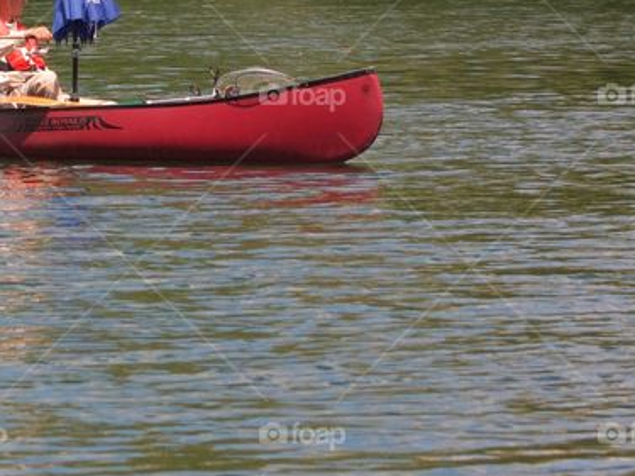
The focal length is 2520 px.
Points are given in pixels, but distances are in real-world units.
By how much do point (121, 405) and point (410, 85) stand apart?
65.9ft

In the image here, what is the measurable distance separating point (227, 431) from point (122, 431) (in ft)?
2.06

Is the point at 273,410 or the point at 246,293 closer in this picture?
the point at 273,410

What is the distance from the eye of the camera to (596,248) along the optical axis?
71.1 ft

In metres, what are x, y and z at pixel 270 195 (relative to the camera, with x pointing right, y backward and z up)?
(-0.48, -25.22, 0.42)

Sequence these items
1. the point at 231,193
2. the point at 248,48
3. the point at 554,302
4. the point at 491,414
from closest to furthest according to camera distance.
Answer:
the point at 491,414
the point at 554,302
the point at 231,193
the point at 248,48

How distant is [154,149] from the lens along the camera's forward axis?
87.6 ft

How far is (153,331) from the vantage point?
18.1 m

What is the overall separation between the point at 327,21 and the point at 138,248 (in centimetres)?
2414

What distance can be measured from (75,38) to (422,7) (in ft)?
71.0

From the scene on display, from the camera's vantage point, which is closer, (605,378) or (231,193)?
(605,378)

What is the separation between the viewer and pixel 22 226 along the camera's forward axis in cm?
2347

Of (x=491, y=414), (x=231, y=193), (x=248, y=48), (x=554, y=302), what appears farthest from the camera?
(x=248, y=48)

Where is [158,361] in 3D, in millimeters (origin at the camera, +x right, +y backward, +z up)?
(-1074, -17002, -833)

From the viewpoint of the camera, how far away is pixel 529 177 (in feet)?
86.0

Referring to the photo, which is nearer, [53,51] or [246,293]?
[246,293]

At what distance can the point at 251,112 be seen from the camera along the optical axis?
86.0ft

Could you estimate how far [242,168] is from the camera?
2692 centimetres

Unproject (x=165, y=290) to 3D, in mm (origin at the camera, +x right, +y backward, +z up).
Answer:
(-1199, -19797, -413)

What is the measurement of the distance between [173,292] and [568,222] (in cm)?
488

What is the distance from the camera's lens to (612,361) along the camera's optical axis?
1684 centimetres

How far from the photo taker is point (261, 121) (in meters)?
26.3

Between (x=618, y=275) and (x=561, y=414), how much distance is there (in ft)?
16.6
